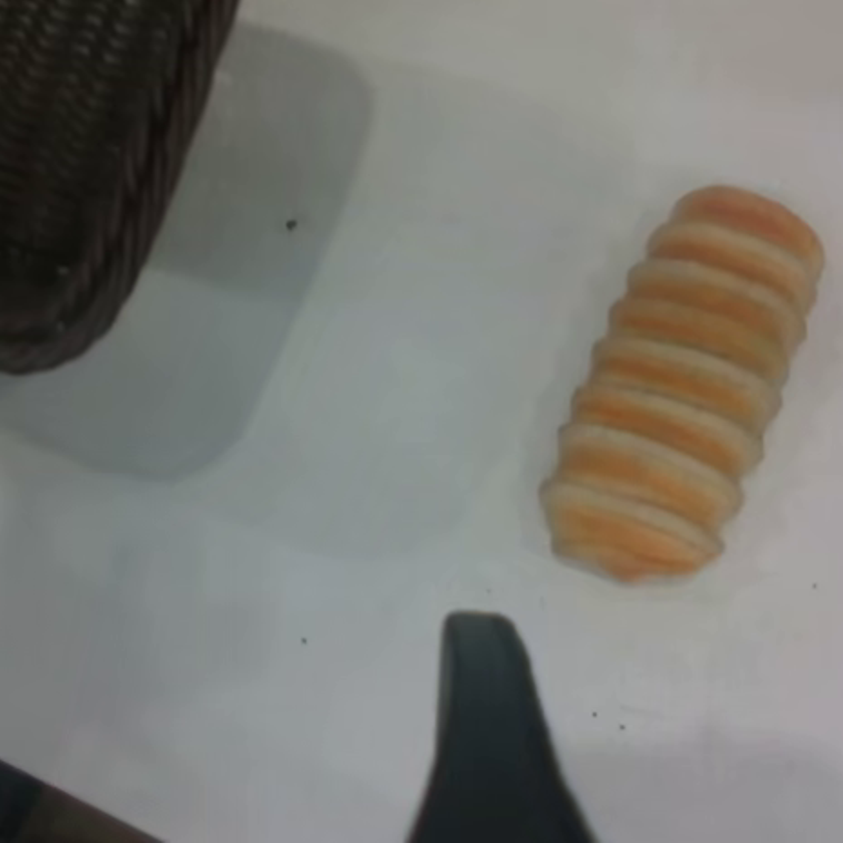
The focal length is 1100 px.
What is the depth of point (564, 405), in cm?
42.6
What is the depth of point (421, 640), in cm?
41.0
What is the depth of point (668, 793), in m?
0.378
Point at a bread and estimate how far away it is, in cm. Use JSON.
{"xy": [678, 399], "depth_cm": 37.6}
